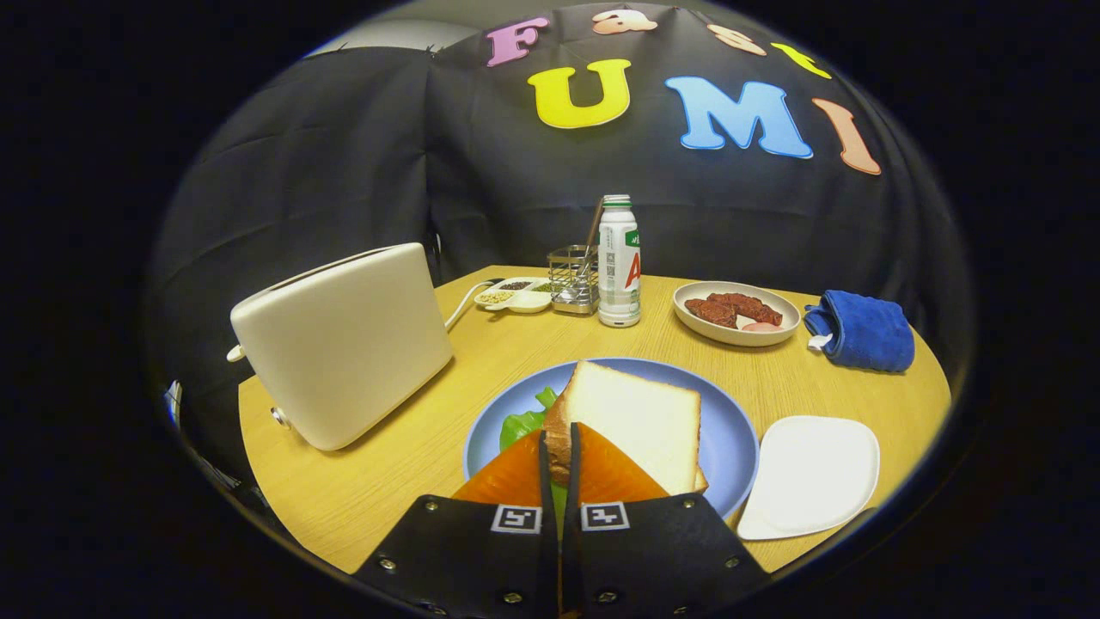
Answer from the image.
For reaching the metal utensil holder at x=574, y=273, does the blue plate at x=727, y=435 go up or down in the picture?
Up
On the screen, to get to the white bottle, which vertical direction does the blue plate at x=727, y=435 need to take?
Up
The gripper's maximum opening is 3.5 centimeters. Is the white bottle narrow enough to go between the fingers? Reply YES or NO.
NO
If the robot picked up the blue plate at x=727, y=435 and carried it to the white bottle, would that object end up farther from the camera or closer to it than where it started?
Farther
